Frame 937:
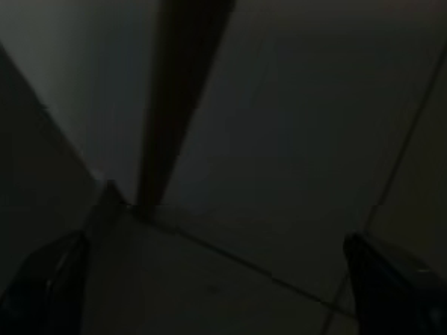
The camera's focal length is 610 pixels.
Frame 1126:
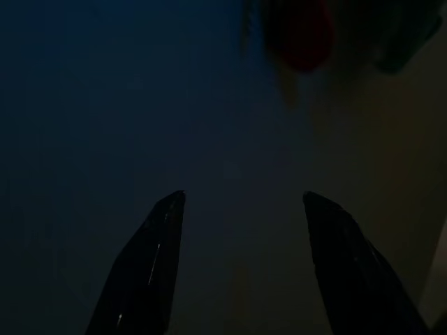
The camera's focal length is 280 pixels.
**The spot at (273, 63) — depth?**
168 mm.

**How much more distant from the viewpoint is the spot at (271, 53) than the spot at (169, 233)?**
78 mm.

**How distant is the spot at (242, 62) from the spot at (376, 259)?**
122 mm.

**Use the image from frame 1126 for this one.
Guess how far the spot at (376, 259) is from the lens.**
71 mm.

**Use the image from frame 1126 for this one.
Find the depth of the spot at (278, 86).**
175 mm.

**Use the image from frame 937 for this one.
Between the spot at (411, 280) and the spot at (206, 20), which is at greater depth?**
The spot at (206, 20).

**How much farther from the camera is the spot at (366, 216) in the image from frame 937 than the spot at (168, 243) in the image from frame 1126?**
604 mm.

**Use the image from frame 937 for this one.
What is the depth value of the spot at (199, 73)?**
439 mm.

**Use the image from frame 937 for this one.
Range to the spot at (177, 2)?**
379 mm.

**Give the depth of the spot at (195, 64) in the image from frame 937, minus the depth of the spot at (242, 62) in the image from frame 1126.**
269 mm.

